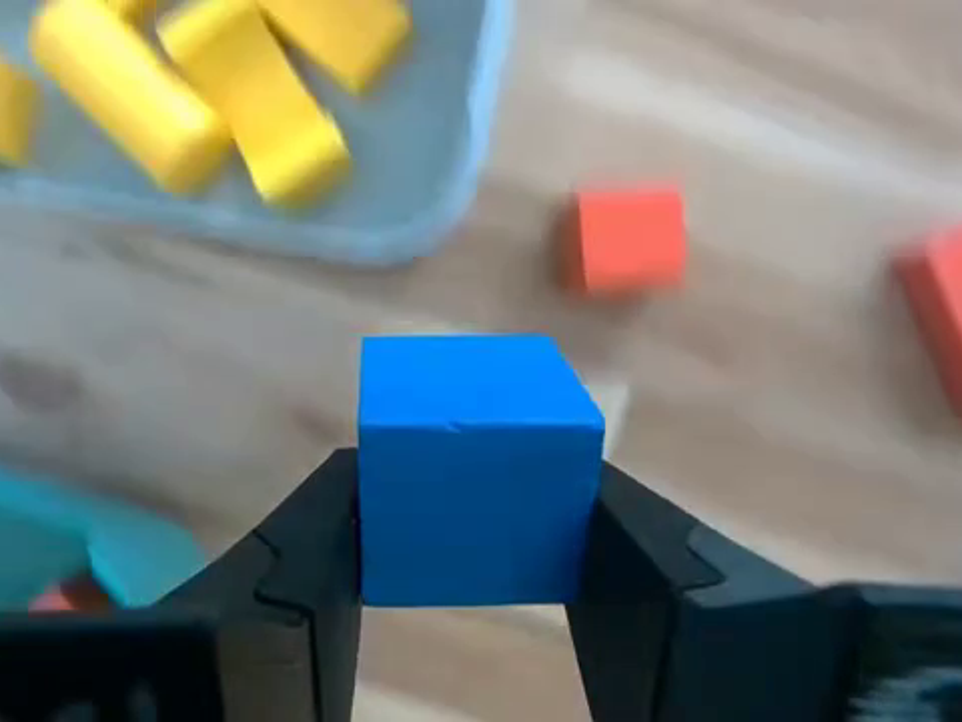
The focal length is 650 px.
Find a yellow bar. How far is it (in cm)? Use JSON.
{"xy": [97, 59], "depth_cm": 19.6}
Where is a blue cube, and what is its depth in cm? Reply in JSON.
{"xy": [482, 420], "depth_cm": 7.9}
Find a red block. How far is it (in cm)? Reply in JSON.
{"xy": [956, 273], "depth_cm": 20.3}
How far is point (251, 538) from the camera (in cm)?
7.4
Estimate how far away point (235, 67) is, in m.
0.207
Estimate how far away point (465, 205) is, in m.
0.224
